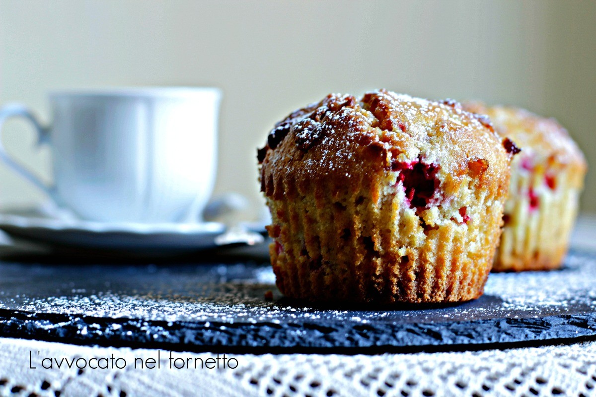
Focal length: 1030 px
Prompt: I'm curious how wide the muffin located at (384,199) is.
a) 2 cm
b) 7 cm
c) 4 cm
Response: b

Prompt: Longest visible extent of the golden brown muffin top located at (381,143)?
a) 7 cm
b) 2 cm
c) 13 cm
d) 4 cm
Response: a

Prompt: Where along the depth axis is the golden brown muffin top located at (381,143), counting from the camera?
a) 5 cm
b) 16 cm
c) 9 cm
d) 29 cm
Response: d

